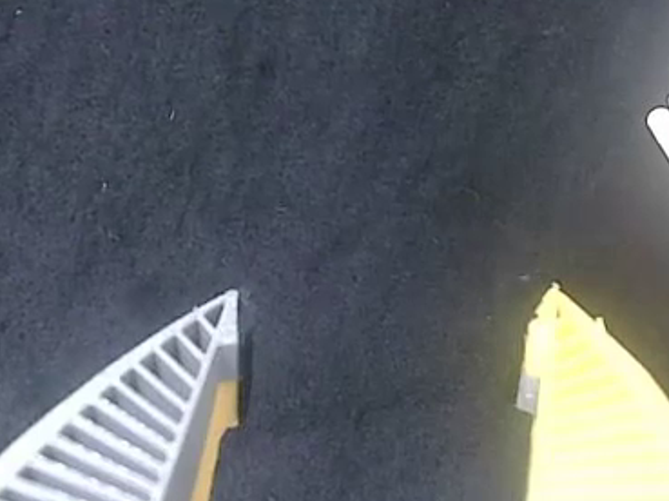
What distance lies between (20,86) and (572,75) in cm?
15.8

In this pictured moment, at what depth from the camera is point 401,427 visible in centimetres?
22.0

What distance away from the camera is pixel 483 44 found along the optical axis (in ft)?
0.716

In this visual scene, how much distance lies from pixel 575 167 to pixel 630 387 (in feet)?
0.372

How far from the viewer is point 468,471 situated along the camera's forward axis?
21.6 centimetres

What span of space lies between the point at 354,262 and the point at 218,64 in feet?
0.225

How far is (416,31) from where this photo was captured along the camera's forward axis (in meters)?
0.222

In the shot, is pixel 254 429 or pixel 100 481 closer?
pixel 100 481

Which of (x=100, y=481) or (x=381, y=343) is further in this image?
(x=381, y=343)

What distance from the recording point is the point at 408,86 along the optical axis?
222 mm

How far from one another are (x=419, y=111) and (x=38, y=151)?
0.112 m

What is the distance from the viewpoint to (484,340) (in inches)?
8.51

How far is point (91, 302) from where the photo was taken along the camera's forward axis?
23.7cm

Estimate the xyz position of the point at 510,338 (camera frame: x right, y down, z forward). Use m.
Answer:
(0.045, 0.023, 0.215)

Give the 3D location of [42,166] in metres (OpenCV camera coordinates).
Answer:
(-0.086, -0.025, 0.241)

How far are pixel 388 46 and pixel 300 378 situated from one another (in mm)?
93

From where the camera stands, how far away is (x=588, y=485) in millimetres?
94

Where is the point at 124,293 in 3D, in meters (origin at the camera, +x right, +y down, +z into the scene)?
(-0.060, 0.012, 0.235)

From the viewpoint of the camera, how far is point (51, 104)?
0.241 m
